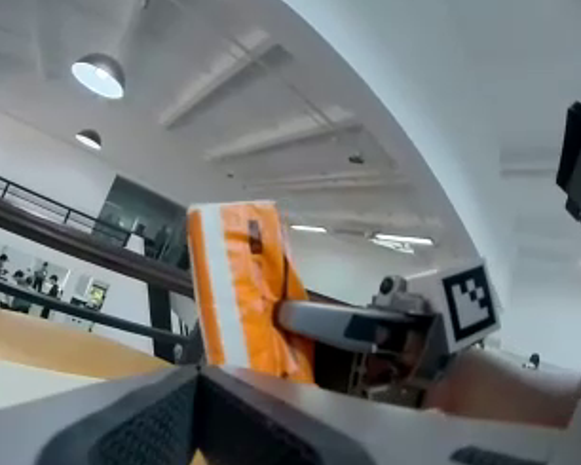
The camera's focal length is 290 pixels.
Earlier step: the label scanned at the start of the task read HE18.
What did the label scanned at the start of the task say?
The label scanned at the start of the task read HE18.

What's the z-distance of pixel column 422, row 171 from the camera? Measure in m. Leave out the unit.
1.8

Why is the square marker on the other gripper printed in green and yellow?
The square marker is actually black and white, not green and yellow.

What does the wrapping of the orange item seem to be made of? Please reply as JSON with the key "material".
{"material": "plastic"}

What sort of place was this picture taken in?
A large indoor space with high ceilings

